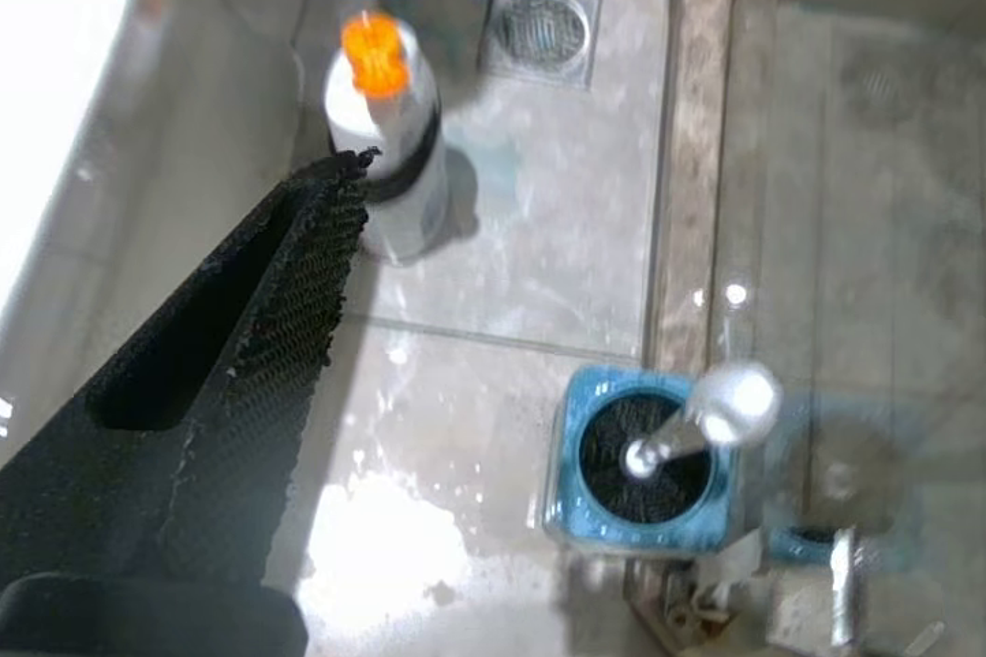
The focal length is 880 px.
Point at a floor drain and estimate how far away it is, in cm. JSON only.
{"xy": [546, 10], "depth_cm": 80.3}
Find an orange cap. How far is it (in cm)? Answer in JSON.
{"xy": [370, 30], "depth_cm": 48.2}
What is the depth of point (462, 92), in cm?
76.9
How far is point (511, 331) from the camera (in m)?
0.70
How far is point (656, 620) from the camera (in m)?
0.61
